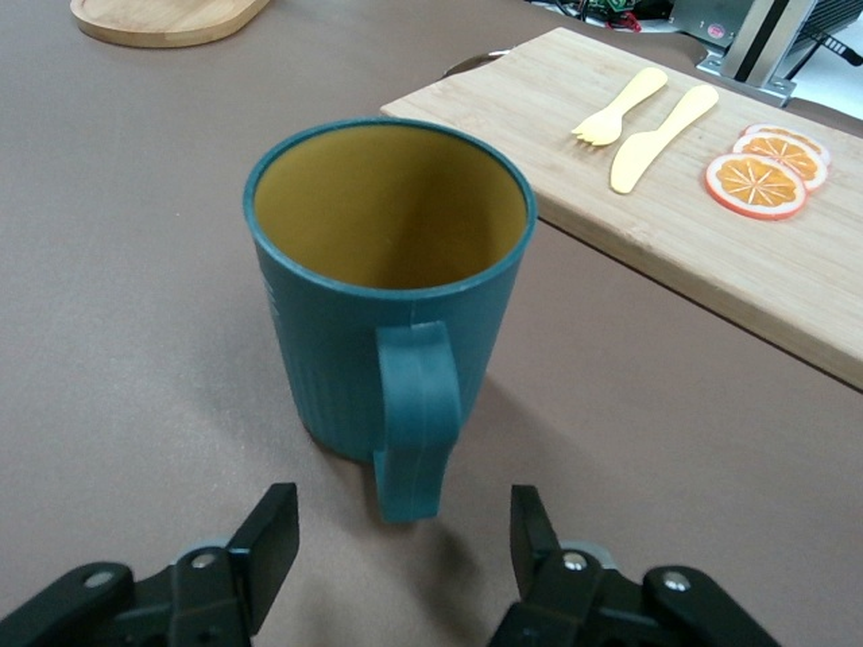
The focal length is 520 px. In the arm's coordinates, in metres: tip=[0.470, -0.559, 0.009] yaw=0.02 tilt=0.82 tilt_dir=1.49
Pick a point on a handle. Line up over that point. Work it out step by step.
Handle: pixel (414, 353)
Spot straight below the gripper: (402, 526)
Gap right in the picture ≈ -0.001 m
Gap up in the picture ≈ 0.016 m
Picture right, in the arm's axes = (cos(yaw), sin(yaw)) = (cos(0.02), sin(0.02)) = (1.000, 0.020)
Picture up, in the arm's axes = (-sin(yaw), cos(yaw)) = (-0.020, 1.000)
Move = gap right * picture right + gap up * picture up = -0.001 * (1.000, 0.020) + 0.016 * (-0.020, 1.000) = (-0.001, 0.016) m
New position = tip + move = (0.470, -0.559) + (-0.001, 0.016) = (0.469, -0.543) m
Distance to move = sqrt((-0.001)^2 + 0.016^2) = 0.016 m
Lined up to begin with (within 0.02 m)? 0.016 < 0.02, so yes
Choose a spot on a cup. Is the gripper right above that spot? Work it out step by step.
Cup: pixel (391, 225)
Spot straight below the gripper: (402, 526)
Gap right in the picture ≈ -0.009 m
Gap up in the picture ≈ 0.102 m
Picture right, in the arm's axes = (cos(yaw), sin(yaw)) = (cos(0.02), sin(0.02)) = (1.000, 0.020)
Picture up, in the arm's axes = (-sin(yaw), cos(yaw)) = (-0.020, 1.000)
Move = gap right * picture right + gap up * picture up = -0.009 * (1.000, 0.020) + 0.102 * (-0.020, 1.000) = (-0.011, 0.102) m
New position = tip + move = (0.470, -0.559) + (-0.011, 0.102) = (0.459, -0.457) m
Distance to move = sqrt((-0.011)^2 + 0.102^2) = 0.103 m
Lined up (within 0.02 m)? 0.103 >= 0.02, so no
